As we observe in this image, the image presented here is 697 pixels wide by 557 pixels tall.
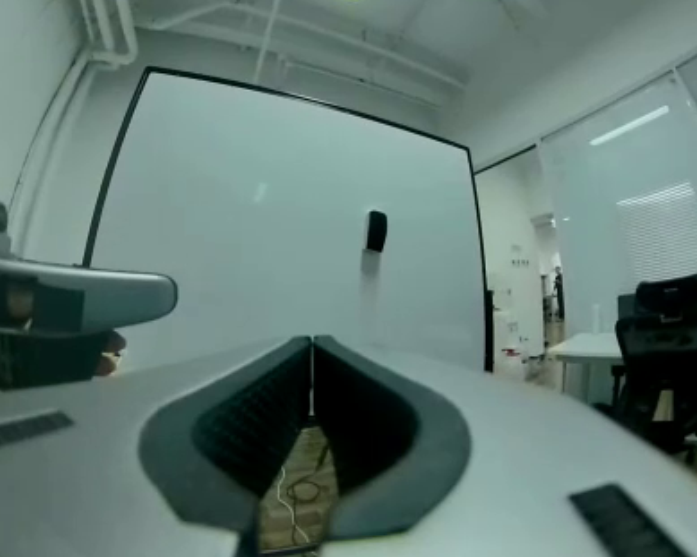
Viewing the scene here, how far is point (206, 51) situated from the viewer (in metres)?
1.670

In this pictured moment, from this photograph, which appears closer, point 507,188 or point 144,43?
point 144,43

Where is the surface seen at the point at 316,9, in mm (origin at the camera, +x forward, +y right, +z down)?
(1605, -201, -2307)

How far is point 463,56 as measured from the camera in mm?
2195

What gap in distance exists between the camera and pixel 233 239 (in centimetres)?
59.1

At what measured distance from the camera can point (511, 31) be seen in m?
1.835

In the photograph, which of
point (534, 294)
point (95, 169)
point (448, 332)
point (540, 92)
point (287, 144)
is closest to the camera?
point (287, 144)

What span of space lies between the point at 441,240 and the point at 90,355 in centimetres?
90.9

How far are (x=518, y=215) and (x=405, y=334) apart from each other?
8.720ft

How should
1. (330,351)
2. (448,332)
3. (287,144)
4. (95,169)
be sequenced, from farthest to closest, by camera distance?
(95,169) > (448,332) > (287,144) > (330,351)

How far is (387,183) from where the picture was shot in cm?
79.7

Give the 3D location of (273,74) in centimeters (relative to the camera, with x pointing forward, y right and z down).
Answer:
(198.1, -67.0, -188.8)

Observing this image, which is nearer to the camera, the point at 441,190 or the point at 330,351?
the point at 330,351

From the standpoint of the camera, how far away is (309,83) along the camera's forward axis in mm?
2187

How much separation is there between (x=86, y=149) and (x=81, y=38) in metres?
0.932

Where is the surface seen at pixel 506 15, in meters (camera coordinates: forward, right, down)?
(1.616, 1.615, -2.270)

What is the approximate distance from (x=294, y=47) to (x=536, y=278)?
329.9 centimetres

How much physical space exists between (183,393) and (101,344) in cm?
10.7

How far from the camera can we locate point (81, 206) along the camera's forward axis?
1.354 metres

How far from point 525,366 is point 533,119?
2492mm

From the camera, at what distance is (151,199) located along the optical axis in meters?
0.499

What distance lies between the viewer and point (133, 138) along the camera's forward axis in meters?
0.466

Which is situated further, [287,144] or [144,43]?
[144,43]
